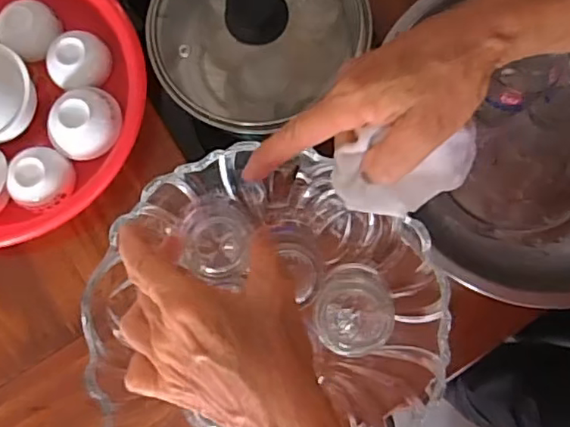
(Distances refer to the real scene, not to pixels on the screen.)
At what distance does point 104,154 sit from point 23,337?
161 millimetres

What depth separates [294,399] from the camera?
10.91 inches

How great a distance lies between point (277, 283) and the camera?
0.314m

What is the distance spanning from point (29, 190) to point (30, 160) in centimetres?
2.5

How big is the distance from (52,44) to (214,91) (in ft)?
0.479

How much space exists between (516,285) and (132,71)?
35.2cm

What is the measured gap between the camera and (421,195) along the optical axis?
0.335 meters

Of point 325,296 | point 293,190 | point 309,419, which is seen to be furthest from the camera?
point 293,190

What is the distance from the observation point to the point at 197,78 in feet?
1.595

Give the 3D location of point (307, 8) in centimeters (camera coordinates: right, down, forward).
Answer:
(1.7, -14.9, 43.0)

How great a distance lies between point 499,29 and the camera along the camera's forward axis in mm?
282

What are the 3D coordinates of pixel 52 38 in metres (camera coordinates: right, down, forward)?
(-0.198, -0.150, 0.509)

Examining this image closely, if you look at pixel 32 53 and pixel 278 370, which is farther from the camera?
pixel 32 53

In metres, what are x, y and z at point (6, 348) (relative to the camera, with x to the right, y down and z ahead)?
(-0.223, 0.108, 0.488)

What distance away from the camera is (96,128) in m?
0.489

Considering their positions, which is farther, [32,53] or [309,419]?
[32,53]

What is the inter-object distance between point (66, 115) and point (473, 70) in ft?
1.083

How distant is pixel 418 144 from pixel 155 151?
0.285 m

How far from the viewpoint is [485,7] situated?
287mm

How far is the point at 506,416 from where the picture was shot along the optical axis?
0.704m

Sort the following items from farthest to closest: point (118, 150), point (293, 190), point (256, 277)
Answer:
point (118, 150) > point (293, 190) > point (256, 277)

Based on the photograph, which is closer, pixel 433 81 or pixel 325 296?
pixel 433 81

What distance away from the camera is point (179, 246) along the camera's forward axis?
0.375 metres
